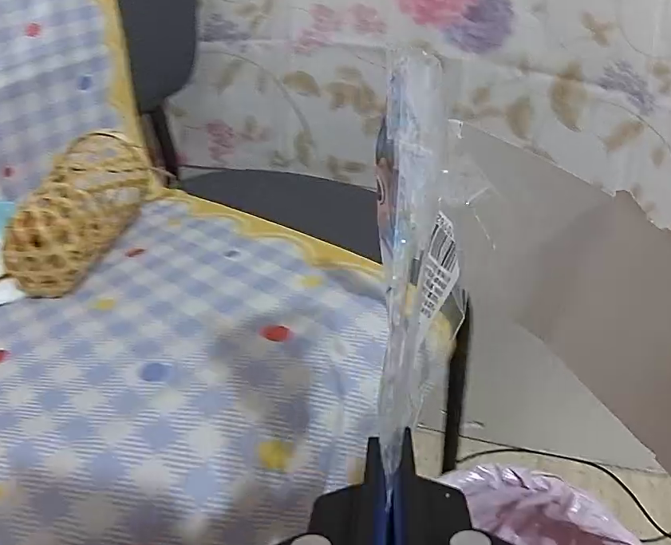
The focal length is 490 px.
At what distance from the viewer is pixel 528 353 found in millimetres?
671

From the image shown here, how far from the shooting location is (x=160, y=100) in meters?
0.508

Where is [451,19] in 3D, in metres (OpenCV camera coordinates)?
(0.123, -0.293, 0.499)

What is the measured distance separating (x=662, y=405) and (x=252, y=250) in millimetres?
285

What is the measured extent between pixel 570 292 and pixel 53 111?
0.471 metres

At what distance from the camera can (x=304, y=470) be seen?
223mm

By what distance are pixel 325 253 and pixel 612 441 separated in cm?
64.9

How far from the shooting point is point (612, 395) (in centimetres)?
17.6

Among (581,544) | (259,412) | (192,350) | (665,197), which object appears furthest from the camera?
(665,197)

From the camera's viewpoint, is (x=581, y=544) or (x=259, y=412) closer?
(x=259, y=412)

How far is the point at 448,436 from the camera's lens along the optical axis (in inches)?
19.15

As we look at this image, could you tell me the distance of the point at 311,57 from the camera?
0.574 metres

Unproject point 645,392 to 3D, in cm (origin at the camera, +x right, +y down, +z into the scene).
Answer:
(12.3, 4.5, 16.3)

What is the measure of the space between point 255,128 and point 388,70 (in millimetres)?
198

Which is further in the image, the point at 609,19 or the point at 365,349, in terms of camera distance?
the point at 609,19

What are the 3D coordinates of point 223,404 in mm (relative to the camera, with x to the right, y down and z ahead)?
(-55, 62, 226)

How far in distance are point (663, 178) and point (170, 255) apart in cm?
54.3

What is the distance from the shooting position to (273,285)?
318 mm

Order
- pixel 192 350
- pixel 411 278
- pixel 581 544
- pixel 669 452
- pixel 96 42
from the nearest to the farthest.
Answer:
pixel 411 278
pixel 669 452
pixel 192 350
pixel 581 544
pixel 96 42

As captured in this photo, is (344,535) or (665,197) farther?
(665,197)

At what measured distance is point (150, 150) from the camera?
53.2 cm

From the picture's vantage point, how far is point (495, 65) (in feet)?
1.665

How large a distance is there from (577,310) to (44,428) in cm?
25.0
